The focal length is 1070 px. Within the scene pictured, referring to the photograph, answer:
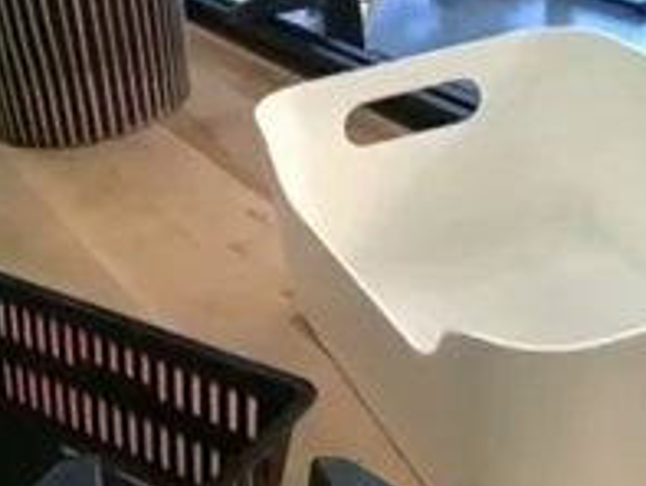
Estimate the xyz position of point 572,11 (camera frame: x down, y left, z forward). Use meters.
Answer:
(-0.708, -0.740, 3.570)

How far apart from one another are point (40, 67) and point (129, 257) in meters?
0.158

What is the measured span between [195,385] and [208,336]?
9.6 centimetres

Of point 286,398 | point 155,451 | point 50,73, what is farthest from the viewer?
point 50,73

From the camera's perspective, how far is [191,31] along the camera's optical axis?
76.5 cm

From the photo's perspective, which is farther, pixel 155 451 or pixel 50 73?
pixel 50 73

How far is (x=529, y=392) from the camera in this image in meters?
0.265

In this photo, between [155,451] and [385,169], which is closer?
[155,451]

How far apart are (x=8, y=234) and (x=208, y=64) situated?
0.236 meters

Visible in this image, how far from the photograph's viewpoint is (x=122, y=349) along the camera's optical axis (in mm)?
339

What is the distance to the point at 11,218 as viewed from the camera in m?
0.527

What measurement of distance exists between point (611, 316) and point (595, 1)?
3.380 metres

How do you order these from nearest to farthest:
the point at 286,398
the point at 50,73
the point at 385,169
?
the point at 286,398
the point at 385,169
the point at 50,73

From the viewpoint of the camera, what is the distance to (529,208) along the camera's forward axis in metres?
0.468

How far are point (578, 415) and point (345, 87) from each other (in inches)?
7.53

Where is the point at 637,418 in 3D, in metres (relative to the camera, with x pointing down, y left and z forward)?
(0.043, -0.074, 0.276)

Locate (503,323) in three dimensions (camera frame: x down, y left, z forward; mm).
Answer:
(30, -64, 414)

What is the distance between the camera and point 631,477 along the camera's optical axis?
28.9cm

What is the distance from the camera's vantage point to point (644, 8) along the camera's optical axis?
11.475 feet

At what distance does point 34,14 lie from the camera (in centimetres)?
56.6

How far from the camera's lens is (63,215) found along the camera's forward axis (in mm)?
526

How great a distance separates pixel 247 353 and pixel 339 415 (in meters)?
0.055
